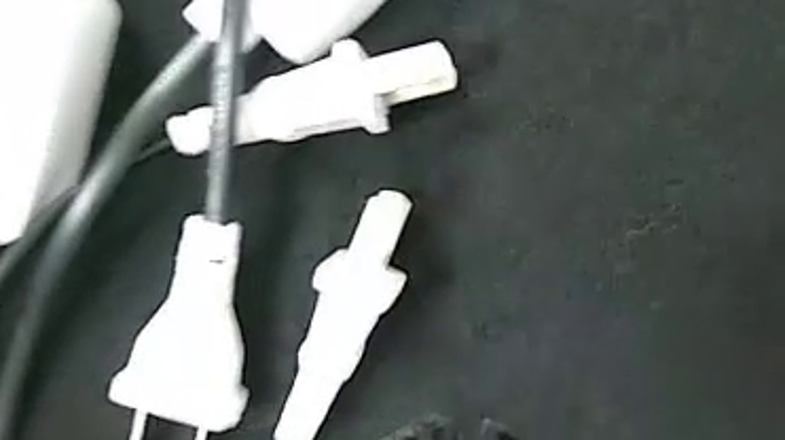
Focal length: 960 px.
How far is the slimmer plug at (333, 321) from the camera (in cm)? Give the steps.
True size ~ 5.1 cm
Edge pixels: (281, 412), (407, 196)
Size in pixels = sqrt((407 - 281)**2 + (412 - 196)**2) = 250 px
Distance from the camera = focal length * true size / size in pixels = 960 * 5.1 / 250 = 19.6 cm
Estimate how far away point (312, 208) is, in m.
0.191
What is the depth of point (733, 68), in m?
0.188
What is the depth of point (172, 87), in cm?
17.5
